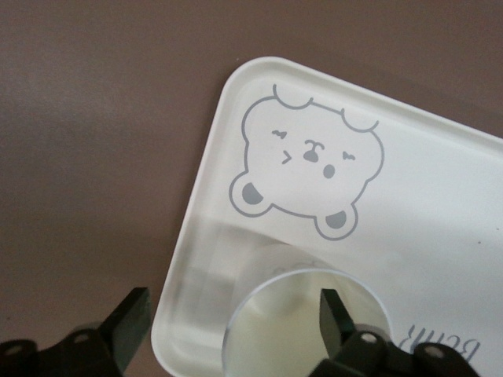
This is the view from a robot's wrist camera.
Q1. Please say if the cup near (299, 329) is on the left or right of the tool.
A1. right

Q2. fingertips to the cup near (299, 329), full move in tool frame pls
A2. 3.9 cm right; 2.9 cm down; 2.9 cm forward

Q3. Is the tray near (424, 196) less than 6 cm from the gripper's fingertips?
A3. No

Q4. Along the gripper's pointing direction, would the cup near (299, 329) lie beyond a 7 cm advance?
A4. No

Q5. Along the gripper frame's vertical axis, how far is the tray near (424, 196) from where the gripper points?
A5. 5.4 cm up

